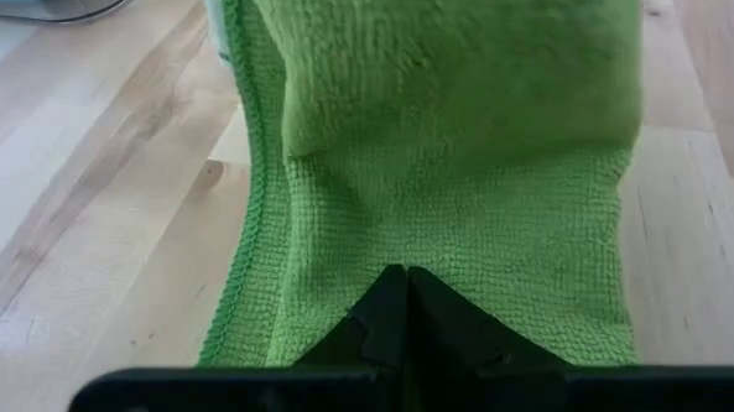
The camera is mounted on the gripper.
Is the camera more than 6.7 inches away from the point at [463, 282]?
A) No
B) Yes
A

Can you tell me whether the point at [183, 360] or the point at [77, 176] is closer to the camera?
A) the point at [77, 176]
B) the point at [183, 360]
B

How much distance separates the camera from the point at [317, 184]?
A) 1.1 inches
B) 8.7 inches
C) 4.4 inches
D) 2.2 inches
C

